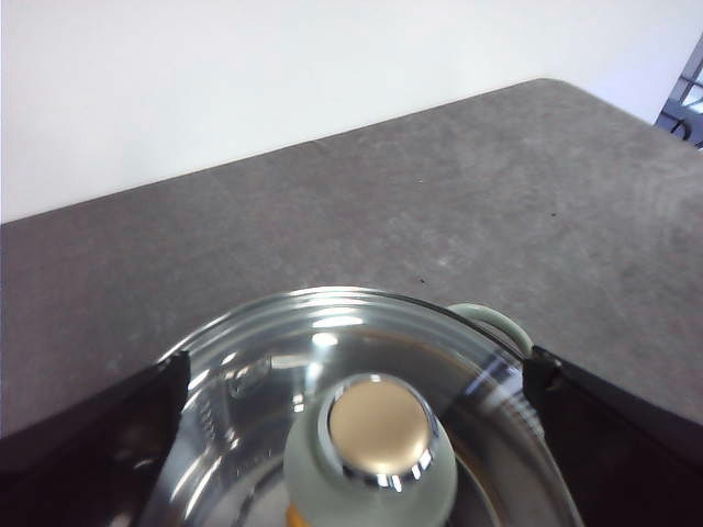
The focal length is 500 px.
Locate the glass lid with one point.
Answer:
(265, 363)

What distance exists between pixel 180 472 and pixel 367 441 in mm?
126

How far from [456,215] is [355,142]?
0.195 metres

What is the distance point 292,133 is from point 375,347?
444 mm

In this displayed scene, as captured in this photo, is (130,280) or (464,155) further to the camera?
(464,155)

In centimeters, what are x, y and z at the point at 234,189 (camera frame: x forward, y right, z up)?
(60.2, -15.1, 9.0)

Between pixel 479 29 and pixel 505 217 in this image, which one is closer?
pixel 505 217

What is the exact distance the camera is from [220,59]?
559mm

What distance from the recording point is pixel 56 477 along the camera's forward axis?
81 millimetres

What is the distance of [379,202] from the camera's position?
61.3 cm

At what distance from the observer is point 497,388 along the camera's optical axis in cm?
29.5

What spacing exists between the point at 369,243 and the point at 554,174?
31.4cm

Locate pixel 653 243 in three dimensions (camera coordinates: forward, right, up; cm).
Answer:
(60.9, 35.6, 2.5)

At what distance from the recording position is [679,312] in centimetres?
52.7

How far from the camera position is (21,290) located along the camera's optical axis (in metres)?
0.470

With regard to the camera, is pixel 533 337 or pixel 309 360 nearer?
pixel 309 360

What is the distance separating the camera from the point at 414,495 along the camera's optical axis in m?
0.205

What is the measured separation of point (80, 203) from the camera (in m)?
0.559
